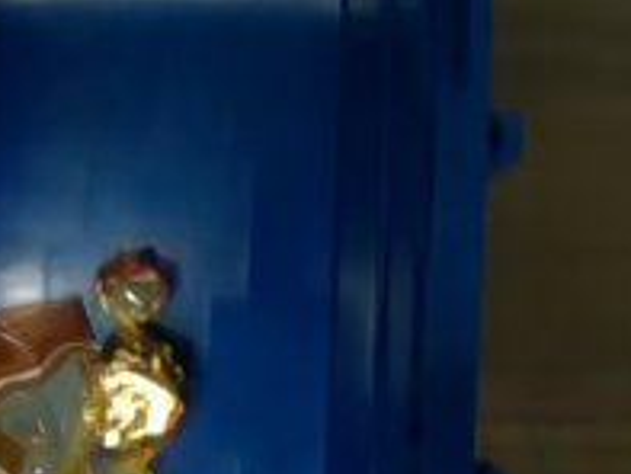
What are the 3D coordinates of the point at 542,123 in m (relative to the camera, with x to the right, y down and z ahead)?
(0.047, -0.025, 0.242)

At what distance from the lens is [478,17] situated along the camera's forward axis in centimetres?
15.4

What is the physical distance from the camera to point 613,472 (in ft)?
0.804

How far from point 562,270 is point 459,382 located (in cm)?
9.5

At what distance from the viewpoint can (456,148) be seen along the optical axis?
153mm

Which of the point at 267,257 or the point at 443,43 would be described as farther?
the point at 267,257

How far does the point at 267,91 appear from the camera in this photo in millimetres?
229

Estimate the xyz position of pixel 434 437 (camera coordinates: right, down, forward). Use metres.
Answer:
(0.015, 0.027, 0.154)

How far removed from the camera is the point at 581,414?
24.4 centimetres

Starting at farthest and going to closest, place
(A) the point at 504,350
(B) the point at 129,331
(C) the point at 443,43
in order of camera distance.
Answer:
(A) the point at 504,350 > (B) the point at 129,331 > (C) the point at 443,43

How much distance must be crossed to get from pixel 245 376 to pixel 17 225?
0.193 feet

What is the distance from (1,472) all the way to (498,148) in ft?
0.314

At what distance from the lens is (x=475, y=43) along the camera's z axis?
6.03 inches

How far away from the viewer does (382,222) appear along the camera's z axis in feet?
0.613

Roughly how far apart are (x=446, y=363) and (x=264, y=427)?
0.085 m

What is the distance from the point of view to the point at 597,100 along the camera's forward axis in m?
0.243

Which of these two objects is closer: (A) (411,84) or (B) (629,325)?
(A) (411,84)
